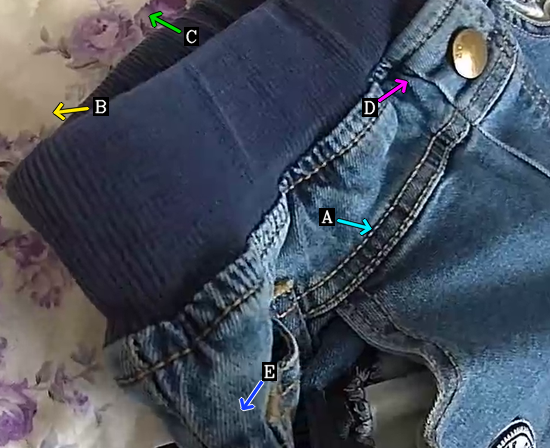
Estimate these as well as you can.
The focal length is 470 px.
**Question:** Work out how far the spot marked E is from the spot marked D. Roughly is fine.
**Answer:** Somewhere around 95 mm.

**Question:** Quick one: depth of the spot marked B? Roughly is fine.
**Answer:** I'd say 120 mm.

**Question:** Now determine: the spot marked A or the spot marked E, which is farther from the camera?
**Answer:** The spot marked A is further away.

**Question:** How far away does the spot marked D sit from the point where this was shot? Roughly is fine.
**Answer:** 124 mm.

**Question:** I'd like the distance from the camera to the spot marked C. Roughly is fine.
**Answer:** Estimated at 136 mm.

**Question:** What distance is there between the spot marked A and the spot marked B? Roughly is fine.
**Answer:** Just about 93 mm.

